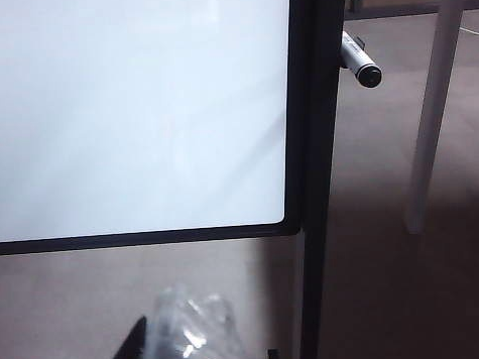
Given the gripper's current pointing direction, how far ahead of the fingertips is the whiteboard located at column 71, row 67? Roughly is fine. 28 cm.
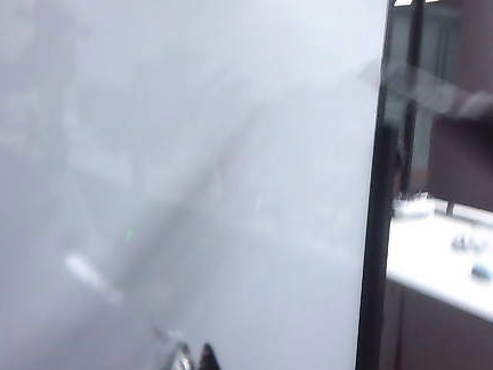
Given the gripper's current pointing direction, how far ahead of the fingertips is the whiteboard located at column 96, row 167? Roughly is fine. 33 cm.
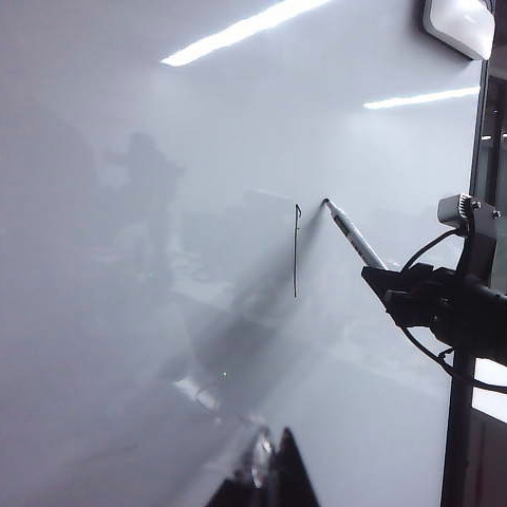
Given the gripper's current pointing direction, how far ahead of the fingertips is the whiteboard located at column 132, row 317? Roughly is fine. 26 cm.
